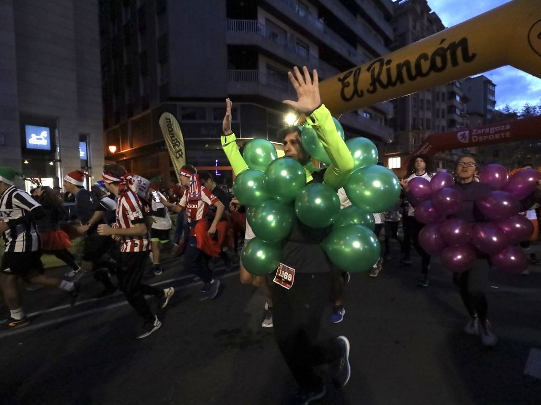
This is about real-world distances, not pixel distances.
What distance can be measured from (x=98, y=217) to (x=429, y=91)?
5286cm

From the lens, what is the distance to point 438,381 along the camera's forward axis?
8.60 ft

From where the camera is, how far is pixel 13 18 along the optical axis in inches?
534

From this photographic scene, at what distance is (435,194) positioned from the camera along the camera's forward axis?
332 cm

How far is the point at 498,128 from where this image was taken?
9320 millimetres

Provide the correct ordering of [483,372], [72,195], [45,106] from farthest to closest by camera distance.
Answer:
[45,106] → [72,195] → [483,372]

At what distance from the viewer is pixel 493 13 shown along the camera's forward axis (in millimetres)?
2938

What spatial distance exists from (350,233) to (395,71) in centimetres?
227

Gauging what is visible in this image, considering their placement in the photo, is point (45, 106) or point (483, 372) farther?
point (45, 106)

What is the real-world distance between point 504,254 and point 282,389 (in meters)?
2.48

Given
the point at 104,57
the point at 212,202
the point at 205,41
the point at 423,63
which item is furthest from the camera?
the point at 104,57

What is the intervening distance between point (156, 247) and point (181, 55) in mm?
15626

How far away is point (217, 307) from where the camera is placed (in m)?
4.43

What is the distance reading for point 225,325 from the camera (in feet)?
12.5

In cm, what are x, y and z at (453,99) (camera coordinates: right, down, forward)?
(3043, -1714, 5415)

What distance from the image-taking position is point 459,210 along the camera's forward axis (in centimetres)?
334

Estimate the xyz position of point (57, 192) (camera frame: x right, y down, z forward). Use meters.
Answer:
(-8.46, -0.39, 13.35)

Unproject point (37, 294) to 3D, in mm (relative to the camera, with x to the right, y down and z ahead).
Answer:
(-3610, 1429, 5218)

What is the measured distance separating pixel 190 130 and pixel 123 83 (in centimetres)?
859

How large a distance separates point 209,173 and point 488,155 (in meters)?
41.6

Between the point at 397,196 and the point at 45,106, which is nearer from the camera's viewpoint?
the point at 397,196

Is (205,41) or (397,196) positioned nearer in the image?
(397,196)

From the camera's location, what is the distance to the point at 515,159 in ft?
93.1
